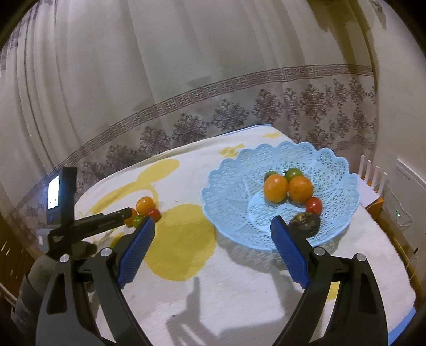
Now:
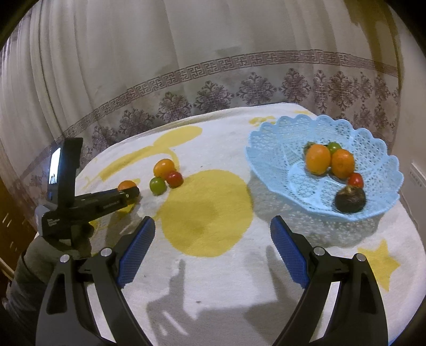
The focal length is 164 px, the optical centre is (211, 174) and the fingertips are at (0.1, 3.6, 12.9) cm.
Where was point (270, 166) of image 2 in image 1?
[230, 200]
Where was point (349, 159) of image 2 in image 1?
[305, 186]
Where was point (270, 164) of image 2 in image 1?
[230, 198]
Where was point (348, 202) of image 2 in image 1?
[299, 229]
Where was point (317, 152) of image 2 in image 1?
[274, 182]
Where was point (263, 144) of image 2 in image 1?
[223, 180]
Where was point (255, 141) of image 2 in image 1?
[215, 179]
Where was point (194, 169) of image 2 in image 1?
[171, 204]
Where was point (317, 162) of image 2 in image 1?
[274, 192]
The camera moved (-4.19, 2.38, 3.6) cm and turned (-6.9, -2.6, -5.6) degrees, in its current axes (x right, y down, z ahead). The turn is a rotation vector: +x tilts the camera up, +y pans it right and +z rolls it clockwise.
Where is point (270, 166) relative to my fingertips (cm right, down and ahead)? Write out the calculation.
Same point in image 1: (230, 200)
Lens distortion: too large to triangulate
Depth by eye ≈ 20.9 cm
Right of the camera ≈ 7.9 cm
Down from the camera ≈ -1.1 cm
Offset = (right, down, depth) − fingertips = (7.9, -1.1, 20.9) − (0.1, 3.6, 12.9) = (7.8, -4.7, 8.0) cm
Between the fingers? no
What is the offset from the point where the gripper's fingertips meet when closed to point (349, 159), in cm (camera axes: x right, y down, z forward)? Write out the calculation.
Same point in image 1: (305, 186)
Lens distortion: too large to triangulate
Depth by eye ≈ 15.3 cm
Right of the camera ≈ 17.6 cm
Down from the camera ≈ -1.9 cm
Offset = (right, down, depth) − fingertips = (17.6, -1.9, 15.3) − (0.1, 3.6, 12.9) = (17.5, -5.5, 2.4) cm
Between the fingers? no
